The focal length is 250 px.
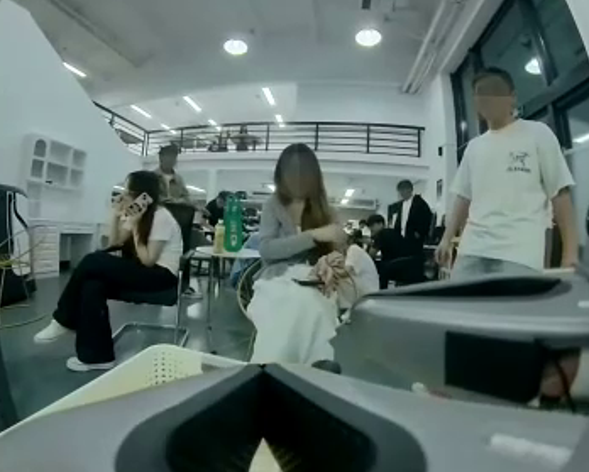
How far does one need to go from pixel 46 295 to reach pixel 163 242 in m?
1.787

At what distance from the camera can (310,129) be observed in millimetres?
5681

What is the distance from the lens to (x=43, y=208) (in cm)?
237.4

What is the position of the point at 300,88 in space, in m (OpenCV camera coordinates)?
(0.218, -3.502, 5.616)

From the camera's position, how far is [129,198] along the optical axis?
121.7 cm

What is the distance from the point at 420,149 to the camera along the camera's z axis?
5256mm

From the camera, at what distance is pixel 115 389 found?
10.71 inches

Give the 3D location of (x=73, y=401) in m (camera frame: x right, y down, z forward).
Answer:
(-0.253, 0.201, 0.201)

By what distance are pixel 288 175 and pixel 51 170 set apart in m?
3.587

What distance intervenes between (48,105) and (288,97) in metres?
4.978

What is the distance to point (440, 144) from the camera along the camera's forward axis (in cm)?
461.3

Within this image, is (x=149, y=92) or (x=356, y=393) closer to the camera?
(x=356, y=393)

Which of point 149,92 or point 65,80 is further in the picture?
point 149,92

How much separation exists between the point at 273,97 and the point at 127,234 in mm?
5706

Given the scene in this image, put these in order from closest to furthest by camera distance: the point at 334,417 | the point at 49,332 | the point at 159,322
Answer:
the point at 334,417, the point at 49,332, the point at 159,322

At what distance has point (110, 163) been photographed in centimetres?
368.7

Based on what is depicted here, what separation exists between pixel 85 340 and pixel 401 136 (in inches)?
243.05

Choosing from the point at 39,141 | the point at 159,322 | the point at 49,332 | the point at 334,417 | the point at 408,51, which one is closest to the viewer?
the point at 334,417

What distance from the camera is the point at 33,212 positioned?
86.98 inches

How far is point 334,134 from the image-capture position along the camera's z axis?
555.5cm

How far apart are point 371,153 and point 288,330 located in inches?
210.15

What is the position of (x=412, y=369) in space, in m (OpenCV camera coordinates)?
(0.046, 0.051, 0.090)

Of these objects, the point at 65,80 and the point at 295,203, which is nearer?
the point at 295,203
